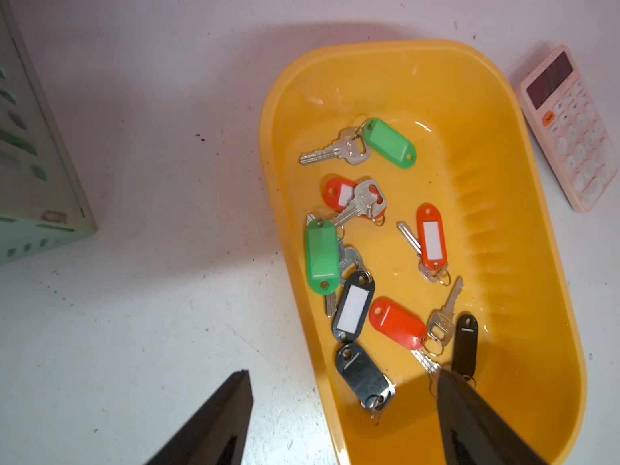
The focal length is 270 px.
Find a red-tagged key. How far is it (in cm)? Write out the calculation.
Location: (393, 321)
Endpoints: (370, 306), (424, 340)
Size in pixels = sqrt((424 - 370)^2 + (340 - 306)^2) = 64 px
Real size: about 4.9 cm
Distance = focal length * real size / size in pixels = 270 * 4.9 / 64 = 20.7 cm
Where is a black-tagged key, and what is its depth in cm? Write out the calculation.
Location: (360, 285)
Endpoints: (339, 301), (368, 310)
Size in pixels = sqrt((368 - 339)^2 + (310 - 301)^2) = 30 px
Real size: about 2.2 cm
Distance = focal length * real size / size in pixels = 270 * 2.2 / 30 = 19.8 cm
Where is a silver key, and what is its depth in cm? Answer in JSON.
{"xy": [345, 149], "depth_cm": 20.7}
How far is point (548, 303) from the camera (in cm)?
18.6
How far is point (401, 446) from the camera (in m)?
0.19
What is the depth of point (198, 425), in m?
0.07
